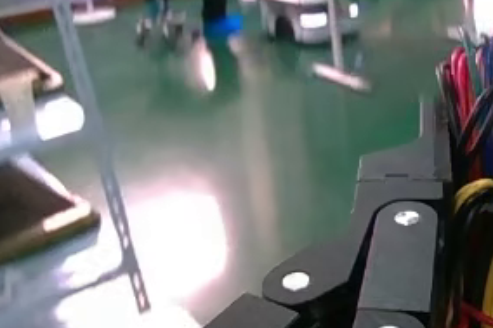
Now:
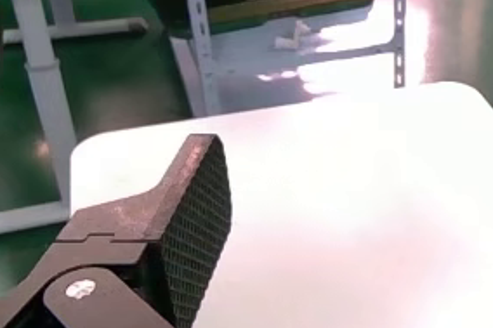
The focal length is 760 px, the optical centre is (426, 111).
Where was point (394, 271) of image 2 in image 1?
out of view
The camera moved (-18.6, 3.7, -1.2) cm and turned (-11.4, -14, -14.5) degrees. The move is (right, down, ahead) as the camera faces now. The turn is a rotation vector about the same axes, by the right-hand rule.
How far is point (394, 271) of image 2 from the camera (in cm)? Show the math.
In image 1: out of view, so can't triangulate
Estimated depth ≈ 85.1 cm
